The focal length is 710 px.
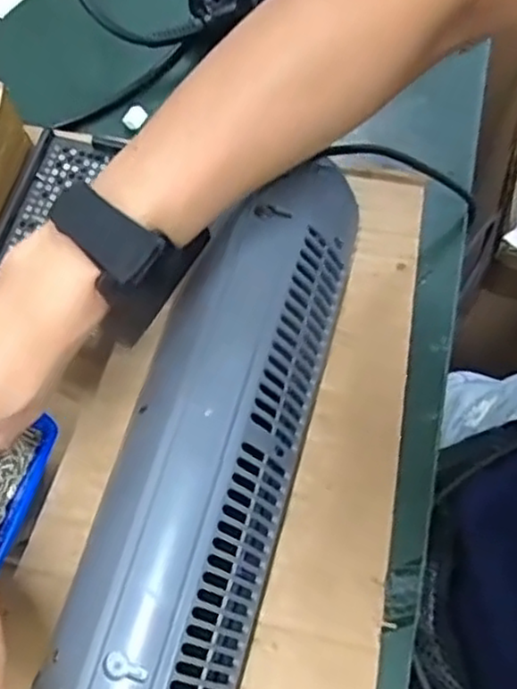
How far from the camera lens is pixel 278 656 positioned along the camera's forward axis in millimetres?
351

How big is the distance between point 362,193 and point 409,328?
94 millimetres

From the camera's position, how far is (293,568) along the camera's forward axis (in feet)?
1.21

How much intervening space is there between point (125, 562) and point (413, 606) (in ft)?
0.51

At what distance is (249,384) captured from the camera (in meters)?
0.33

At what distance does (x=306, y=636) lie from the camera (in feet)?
1.17

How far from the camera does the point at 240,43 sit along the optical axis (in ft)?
0.91

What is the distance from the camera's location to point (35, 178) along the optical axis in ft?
1.43

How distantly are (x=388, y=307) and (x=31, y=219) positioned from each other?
222 millimetres

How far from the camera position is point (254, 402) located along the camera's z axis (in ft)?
1.06

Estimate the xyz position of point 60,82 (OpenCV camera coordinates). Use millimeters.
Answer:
(-147, -194, 504)

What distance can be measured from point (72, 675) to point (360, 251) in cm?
28.1

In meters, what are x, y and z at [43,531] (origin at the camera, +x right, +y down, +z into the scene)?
(-0.116, 0.100, 0.371)

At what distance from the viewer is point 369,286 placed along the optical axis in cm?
42.6

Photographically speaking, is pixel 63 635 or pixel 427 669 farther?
pixel 427 669

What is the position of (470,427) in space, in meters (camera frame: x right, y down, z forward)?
(0.154, 0.061, 0.564)

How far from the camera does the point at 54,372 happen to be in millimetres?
282

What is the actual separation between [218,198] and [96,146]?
187mm
